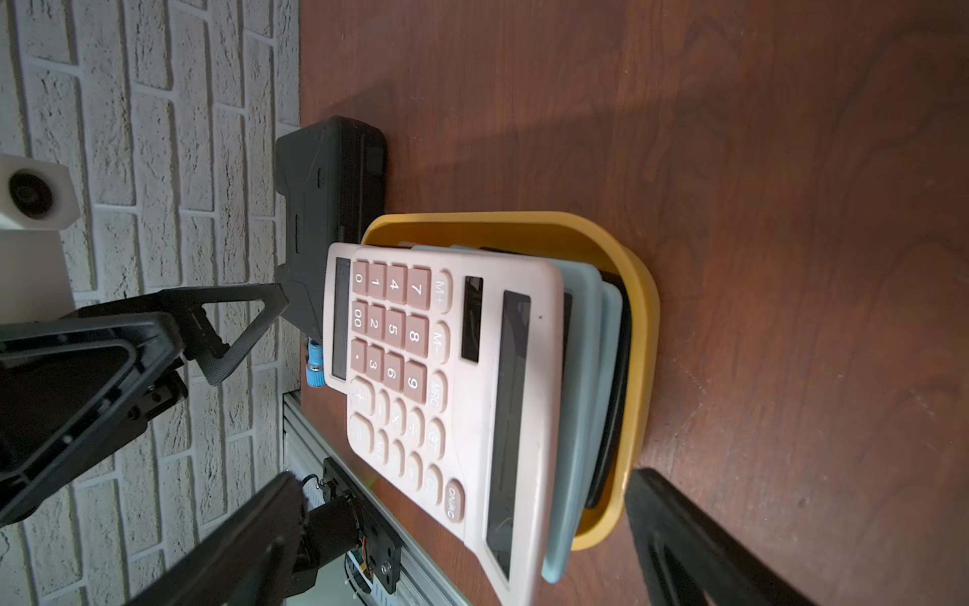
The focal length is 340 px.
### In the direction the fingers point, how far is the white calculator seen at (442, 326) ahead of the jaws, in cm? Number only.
7.1

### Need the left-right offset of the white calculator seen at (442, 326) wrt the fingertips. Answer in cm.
left by 1.3

